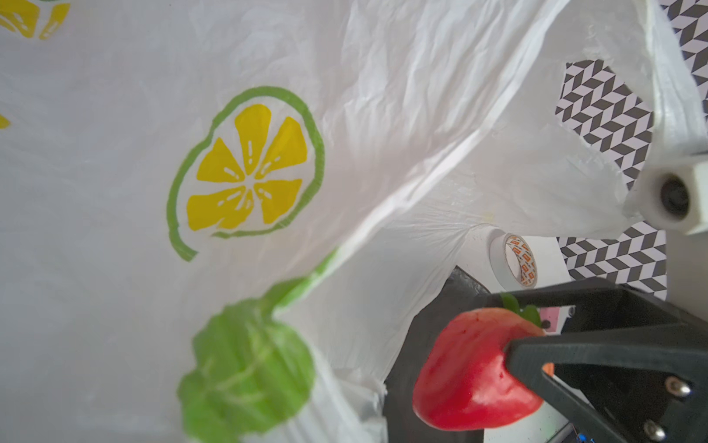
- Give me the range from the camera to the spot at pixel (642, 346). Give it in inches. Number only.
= 5
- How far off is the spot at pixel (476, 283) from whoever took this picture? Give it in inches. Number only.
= 16
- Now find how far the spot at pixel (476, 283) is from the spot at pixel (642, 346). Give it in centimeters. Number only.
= 28
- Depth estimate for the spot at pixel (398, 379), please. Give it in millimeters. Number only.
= 284
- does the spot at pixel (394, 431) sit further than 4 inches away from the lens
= No.
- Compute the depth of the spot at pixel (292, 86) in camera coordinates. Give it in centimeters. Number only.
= 13
